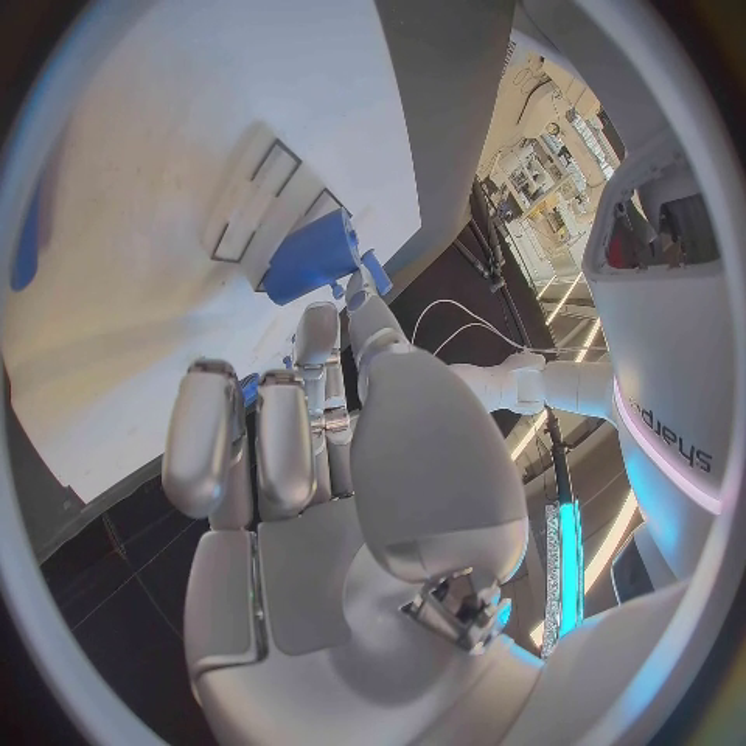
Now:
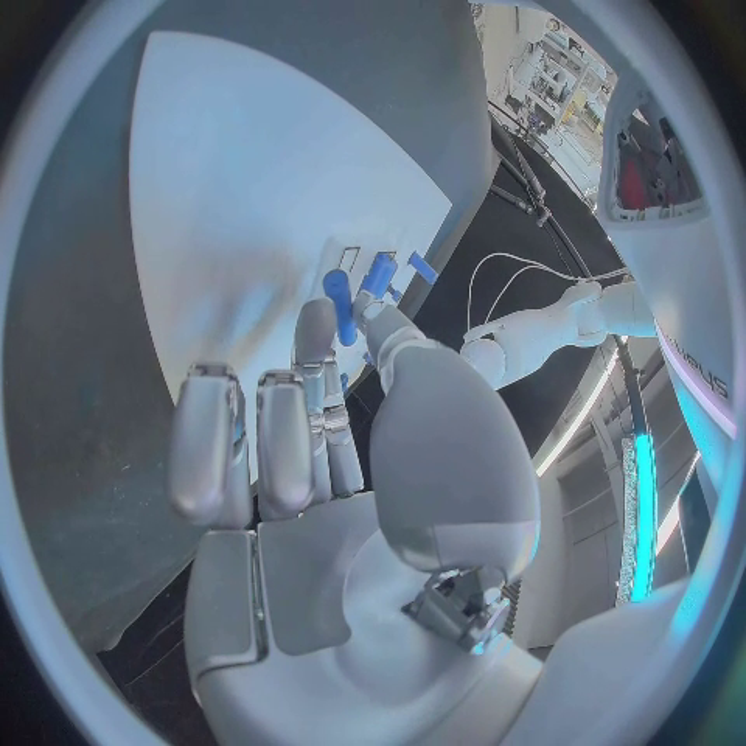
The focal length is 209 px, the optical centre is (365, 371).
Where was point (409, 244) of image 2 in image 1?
[371, 235]
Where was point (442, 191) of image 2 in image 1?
[418, 202]
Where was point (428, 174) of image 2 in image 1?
[414, 161]
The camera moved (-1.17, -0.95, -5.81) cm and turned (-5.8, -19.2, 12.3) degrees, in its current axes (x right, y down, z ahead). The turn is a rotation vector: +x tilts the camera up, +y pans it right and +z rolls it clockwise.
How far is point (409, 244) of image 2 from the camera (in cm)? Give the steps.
Match in image 1: (371, 235)
Lens distortion: too large to triangulate
Depth ≈ 24.1 cm
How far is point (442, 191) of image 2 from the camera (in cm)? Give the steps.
Match in image 1: (418, 202)
Lens distortion: too large to triangulate
Depth ≈ 22.1 cm
